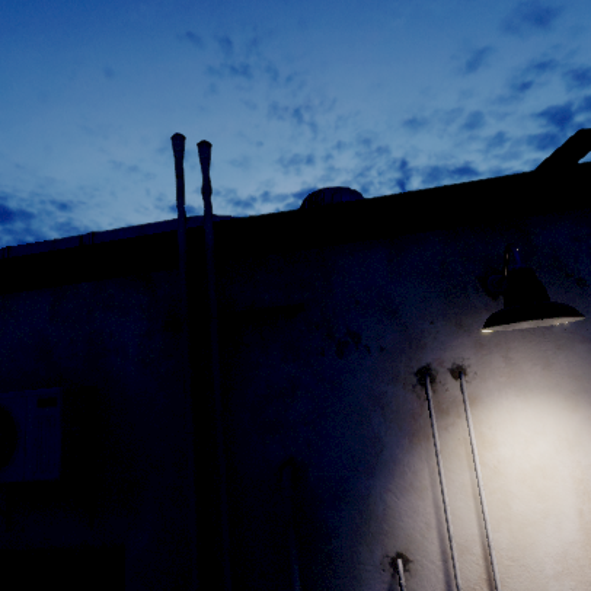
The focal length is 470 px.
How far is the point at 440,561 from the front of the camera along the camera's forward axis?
2.70 metres

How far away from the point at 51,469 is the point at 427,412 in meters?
2.27

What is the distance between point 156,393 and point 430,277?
1.98m

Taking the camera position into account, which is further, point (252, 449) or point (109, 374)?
point (109, 374)

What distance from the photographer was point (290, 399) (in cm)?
301

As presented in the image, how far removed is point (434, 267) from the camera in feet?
9.76

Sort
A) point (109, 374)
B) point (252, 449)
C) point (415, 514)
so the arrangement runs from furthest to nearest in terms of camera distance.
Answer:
point (109, 374) → point (252, 449) → point (415, 514)

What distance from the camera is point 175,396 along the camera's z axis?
124 inches

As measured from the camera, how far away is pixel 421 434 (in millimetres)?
2830

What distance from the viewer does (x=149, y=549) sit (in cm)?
302

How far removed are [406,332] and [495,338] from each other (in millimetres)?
513

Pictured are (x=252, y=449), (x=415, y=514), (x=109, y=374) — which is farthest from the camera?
(x=109, y=374)

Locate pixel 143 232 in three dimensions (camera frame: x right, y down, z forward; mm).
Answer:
(-1513, -632, 4552)

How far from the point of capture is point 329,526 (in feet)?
9.33

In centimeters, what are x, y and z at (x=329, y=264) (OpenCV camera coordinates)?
(22, -21, 311)

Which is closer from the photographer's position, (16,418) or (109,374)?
(16,418)

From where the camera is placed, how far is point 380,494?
2819mm

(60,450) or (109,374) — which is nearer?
(60,450)

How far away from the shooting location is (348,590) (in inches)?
109

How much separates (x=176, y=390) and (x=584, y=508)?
248 cm

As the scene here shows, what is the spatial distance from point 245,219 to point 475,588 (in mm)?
2564

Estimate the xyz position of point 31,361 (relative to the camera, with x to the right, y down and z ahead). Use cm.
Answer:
(-196, 49, 342)

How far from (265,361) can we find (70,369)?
146cm
